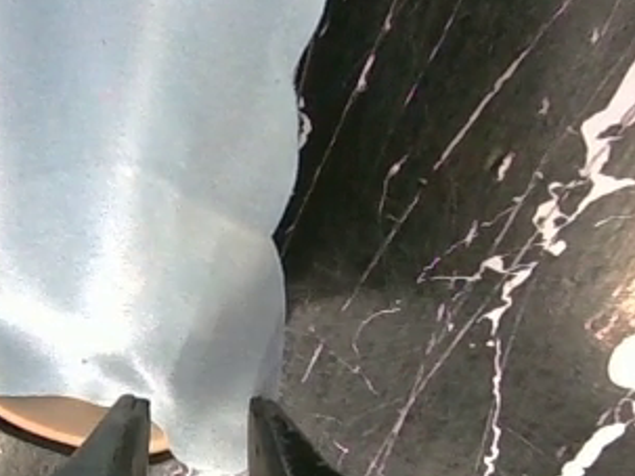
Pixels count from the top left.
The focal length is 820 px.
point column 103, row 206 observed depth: 6.4 inches
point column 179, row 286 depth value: 6.6 inches
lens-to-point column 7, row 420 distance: 7.3 inches
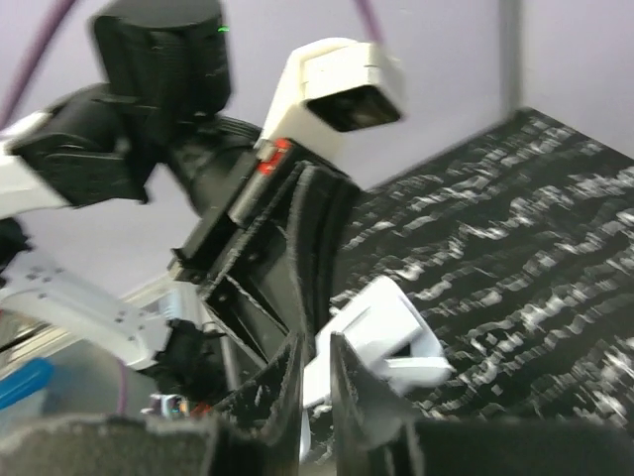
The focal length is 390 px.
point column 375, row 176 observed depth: 30.6 inches
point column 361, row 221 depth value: 27.0 inches
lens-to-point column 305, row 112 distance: 8.0 inches
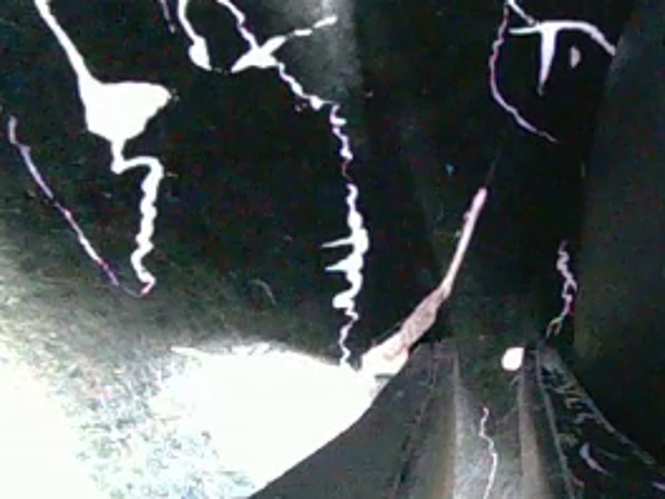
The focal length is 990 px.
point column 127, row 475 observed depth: 5.4 inches
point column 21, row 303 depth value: 4.5 inches
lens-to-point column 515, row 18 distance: 4.6 inches
